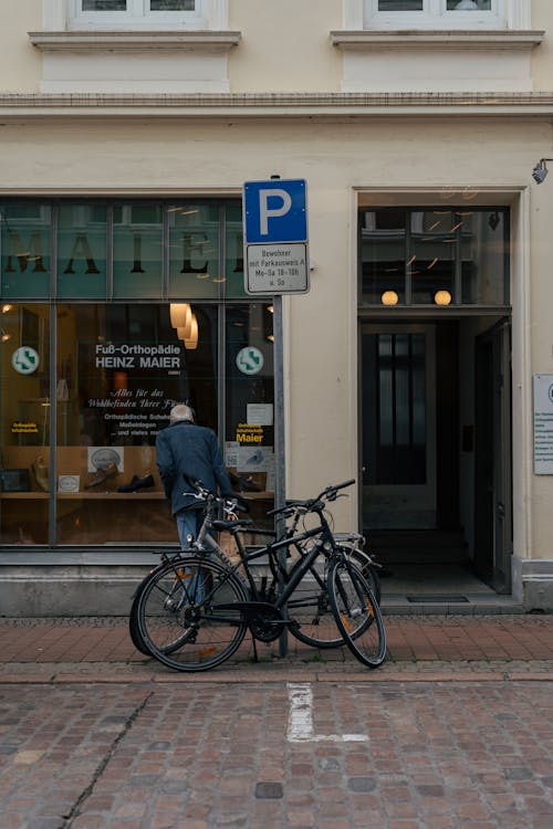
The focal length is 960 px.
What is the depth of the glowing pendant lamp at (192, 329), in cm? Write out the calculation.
Endpoints: (193, 313), (188, 349)
Actual size: about 33.6 cm
Apparent size = sqrt((193 - 188)^2 + (349 - 313)^2) = 36 px
Depth = focal length * actual size / apparent size = 960 * 33.6 / 36 = 896.0 cm
